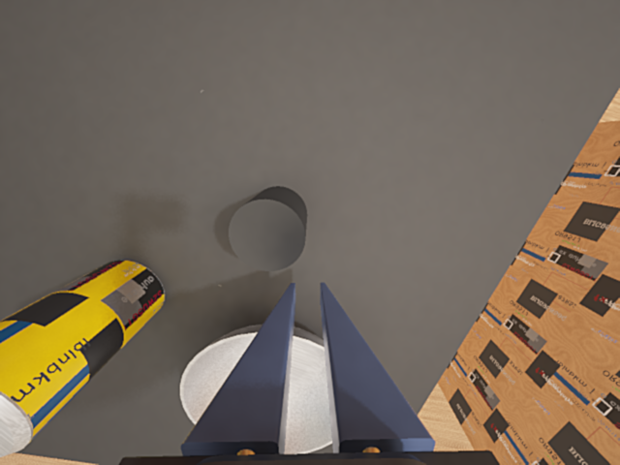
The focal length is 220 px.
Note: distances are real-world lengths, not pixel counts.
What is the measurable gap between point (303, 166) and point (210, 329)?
0.202m

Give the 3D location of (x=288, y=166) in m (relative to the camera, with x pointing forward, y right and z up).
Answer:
(0.184, -0.018, 0.055)

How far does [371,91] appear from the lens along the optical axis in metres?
0.165

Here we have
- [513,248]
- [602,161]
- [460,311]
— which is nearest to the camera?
[513,248]

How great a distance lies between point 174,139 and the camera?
178 mm

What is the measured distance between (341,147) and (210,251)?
0.498 ft

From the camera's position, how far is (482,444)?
47.3cm

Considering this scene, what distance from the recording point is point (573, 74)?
0.525 feet

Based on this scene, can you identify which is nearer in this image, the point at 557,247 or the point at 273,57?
the point at 273,57

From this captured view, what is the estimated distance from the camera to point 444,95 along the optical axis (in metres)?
0.165

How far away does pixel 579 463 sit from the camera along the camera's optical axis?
331 mm

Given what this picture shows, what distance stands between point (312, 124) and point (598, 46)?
0.674ft

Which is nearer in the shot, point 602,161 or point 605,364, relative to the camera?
point 605,364

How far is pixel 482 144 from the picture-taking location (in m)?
0.177

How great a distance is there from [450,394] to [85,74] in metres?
0.867

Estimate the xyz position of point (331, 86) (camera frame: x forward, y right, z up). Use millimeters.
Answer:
(164, 16, 108)

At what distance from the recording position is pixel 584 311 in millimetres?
363
